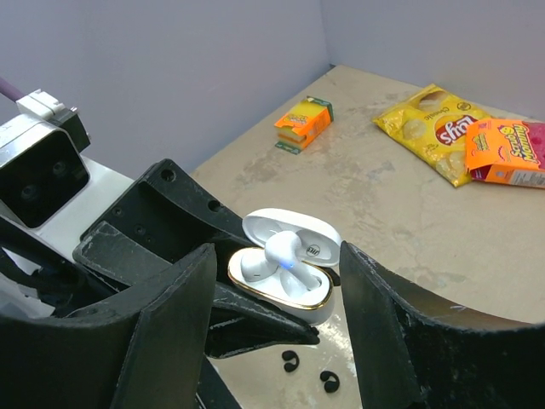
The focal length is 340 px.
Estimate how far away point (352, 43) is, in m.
0.837
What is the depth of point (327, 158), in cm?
69.1
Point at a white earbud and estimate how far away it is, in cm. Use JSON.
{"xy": [283, 247], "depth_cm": 14.7}
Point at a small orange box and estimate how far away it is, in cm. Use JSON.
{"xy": [504, 148], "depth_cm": 51.7}
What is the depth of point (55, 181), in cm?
16.9
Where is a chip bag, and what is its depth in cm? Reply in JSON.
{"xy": [430, 123], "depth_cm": 63.4}
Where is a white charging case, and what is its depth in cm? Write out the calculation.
Pixel: (307, 304)
Opposite edges: (274, 304), (304, 215)
Apparent size = √((304 − 274)² + (304 − 215)²) = 94 px
Physical size ≈ 4.3 cm
Distance from the camera = focal length × physical size / apparent size = 340 × 4.3 / 94 = 15.6 cm
